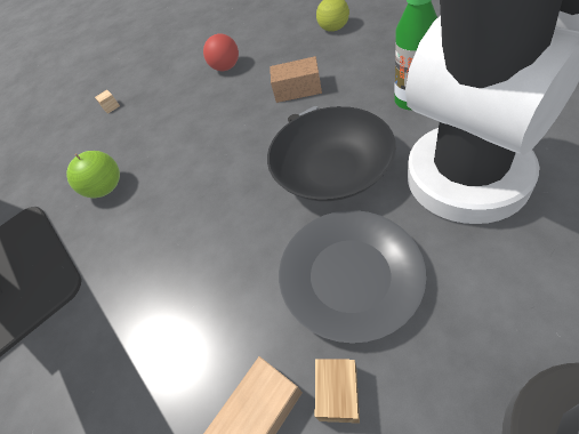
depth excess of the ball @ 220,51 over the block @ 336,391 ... 13.1 in.
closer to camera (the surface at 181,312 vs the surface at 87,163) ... The surface at 181,312.
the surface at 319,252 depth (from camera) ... 17.3 in.
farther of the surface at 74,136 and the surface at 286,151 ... The surface at 74,136.
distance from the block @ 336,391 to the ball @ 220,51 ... 23.1 in.
